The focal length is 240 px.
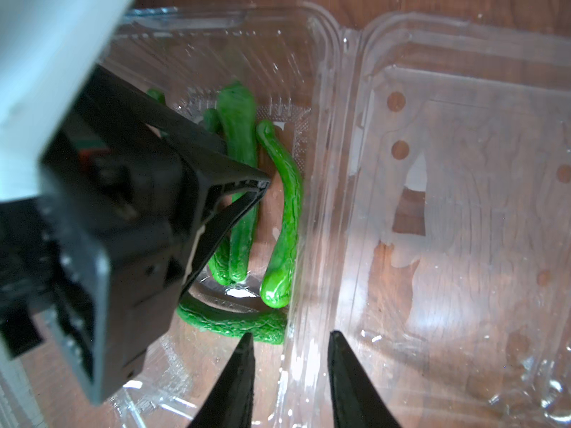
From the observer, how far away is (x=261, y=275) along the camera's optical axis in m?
0.158

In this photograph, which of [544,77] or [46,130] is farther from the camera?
[544,77]

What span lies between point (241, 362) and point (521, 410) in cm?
15.2

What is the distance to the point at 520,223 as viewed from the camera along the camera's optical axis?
11.0 centimetres

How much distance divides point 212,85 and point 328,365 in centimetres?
16.0

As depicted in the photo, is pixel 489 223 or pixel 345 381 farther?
pixel 489 223

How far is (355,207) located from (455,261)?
5.8cm

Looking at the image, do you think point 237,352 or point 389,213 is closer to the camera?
point 237,352

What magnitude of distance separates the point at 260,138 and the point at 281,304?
9.2 cm

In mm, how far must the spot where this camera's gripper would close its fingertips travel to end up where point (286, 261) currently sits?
50

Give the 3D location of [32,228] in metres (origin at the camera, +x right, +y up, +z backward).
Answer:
(-0.070, -0.004, -0.070)

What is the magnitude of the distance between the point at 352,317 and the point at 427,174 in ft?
0.284

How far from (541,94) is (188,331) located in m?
0.245

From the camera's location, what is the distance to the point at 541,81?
101mm

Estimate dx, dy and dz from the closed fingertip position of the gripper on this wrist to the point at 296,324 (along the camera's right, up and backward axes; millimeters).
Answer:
(1, -15, -57)

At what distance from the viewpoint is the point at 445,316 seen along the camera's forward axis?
0.411 feet

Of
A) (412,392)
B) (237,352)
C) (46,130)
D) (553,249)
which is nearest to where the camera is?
(46,130)

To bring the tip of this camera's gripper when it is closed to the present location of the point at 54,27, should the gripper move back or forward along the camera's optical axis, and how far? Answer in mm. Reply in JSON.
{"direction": "back", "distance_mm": 45}

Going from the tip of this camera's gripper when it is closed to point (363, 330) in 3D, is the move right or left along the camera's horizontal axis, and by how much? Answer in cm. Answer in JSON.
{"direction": "right", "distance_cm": 4.1}

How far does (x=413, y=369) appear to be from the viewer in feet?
0.441

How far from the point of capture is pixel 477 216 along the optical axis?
11.5 cm

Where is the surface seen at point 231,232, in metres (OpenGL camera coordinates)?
(-0.033, -0.010, -0.148)

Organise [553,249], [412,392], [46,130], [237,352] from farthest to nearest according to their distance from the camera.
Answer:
1. [412,392]
2. [553,249]
3. [237,352]
4. [46,130]

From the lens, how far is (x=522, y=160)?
107mm

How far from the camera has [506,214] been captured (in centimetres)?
11.1

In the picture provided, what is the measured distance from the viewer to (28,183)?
64mm

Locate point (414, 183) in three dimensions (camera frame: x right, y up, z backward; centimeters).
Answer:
(6.8, 1.5, -12.3)
